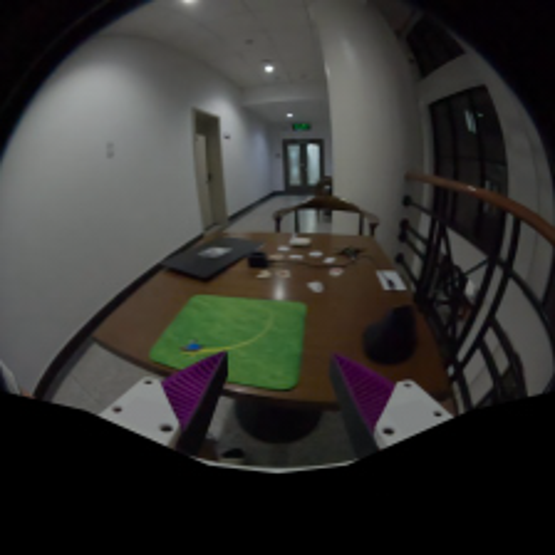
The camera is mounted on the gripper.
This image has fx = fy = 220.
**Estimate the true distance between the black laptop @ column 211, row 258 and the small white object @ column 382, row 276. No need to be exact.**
~0.51 m

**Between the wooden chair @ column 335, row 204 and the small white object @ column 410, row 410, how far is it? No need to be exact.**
~1.51 m

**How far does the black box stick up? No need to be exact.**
~0.03 m

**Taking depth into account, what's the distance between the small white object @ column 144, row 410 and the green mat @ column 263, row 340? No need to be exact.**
~0.30 m

